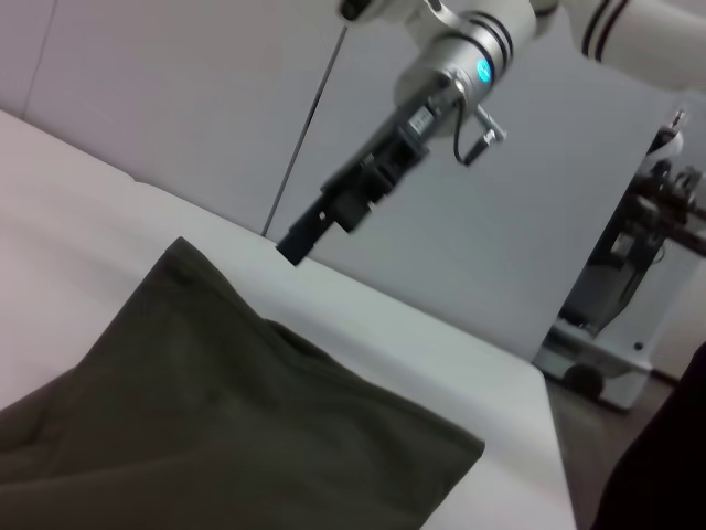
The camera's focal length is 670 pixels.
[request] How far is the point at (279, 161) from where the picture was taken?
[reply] 86.5 centimetres
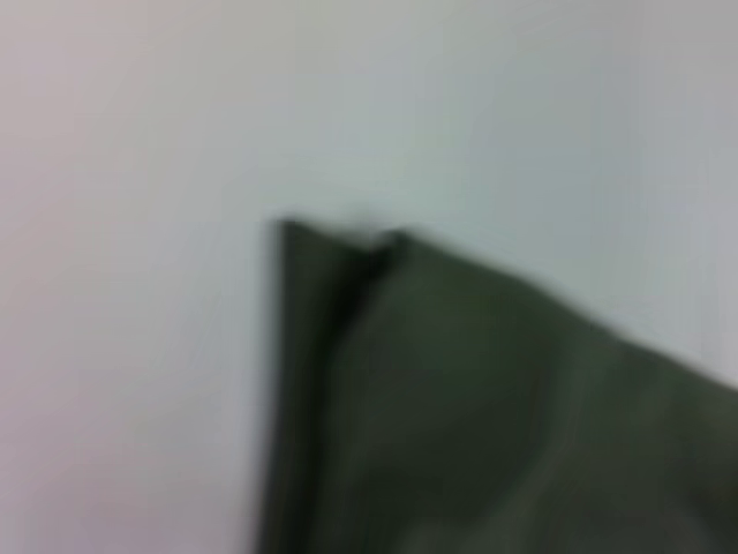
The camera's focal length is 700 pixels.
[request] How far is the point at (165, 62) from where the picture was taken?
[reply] 22.1 centimetres
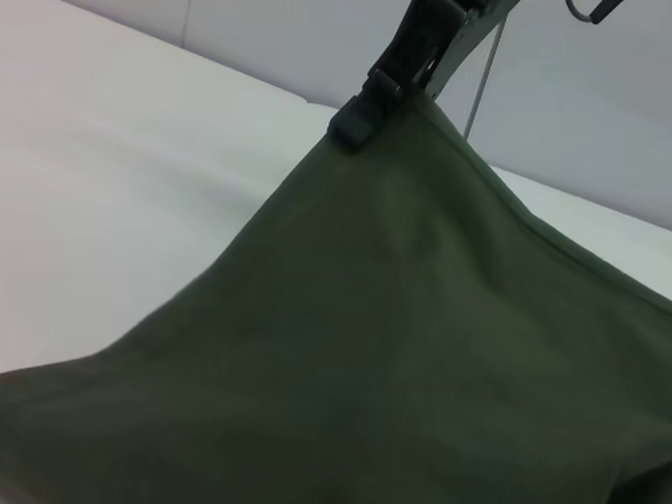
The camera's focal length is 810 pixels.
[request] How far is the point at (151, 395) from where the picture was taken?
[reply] 31.7 centimetres
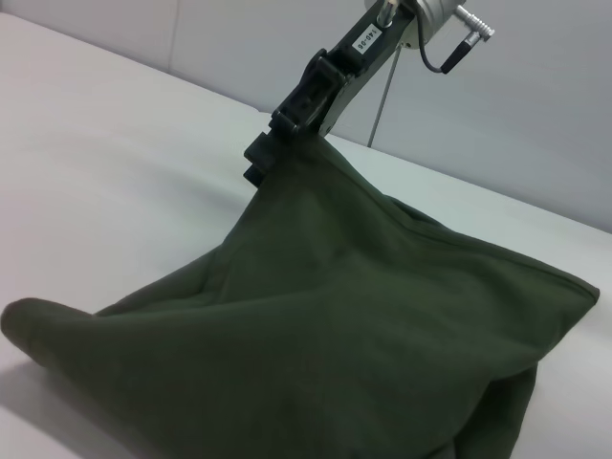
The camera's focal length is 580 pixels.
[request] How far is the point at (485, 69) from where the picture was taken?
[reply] 78.3 centimetres
